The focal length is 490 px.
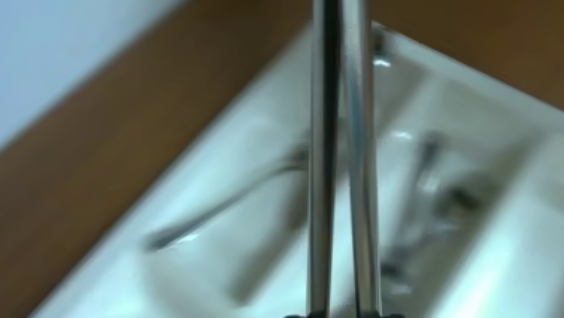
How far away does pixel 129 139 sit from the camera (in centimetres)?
48.5

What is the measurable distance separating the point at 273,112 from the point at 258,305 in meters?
0.158

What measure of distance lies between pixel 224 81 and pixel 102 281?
0.743 ft

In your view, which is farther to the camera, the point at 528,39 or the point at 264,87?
the point at 528,39

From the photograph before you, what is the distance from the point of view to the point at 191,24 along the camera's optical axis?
0.550m

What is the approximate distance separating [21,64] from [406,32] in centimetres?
36.7

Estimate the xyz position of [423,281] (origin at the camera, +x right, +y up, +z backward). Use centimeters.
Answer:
(10.4, -9.0, -34.5)

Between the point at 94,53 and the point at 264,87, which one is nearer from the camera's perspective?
the point at 264,87

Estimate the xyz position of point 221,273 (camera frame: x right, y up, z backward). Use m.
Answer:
(-0.045, -0.089, -0.383)

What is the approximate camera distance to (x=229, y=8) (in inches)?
21.69

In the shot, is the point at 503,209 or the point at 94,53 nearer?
the point at 503,209

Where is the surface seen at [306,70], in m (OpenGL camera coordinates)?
(0.022, 0.075, -0.414)

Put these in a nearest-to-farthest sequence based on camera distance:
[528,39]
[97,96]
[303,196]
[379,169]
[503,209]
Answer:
[503,209], [379,169], [303,196], [528,39], [97,96]

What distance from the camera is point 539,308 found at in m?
0.321

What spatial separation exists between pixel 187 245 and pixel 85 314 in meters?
0.081

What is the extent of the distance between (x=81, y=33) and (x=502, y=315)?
1.518 ft

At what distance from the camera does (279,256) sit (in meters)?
0.382

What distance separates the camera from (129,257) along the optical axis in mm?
365

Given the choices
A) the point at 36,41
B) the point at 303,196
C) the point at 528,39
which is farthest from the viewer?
the point at 36,41

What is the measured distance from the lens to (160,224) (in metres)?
0.373

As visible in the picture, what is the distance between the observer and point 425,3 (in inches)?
19.39

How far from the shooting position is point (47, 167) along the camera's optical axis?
489mm

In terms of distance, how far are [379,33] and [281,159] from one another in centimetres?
14.2
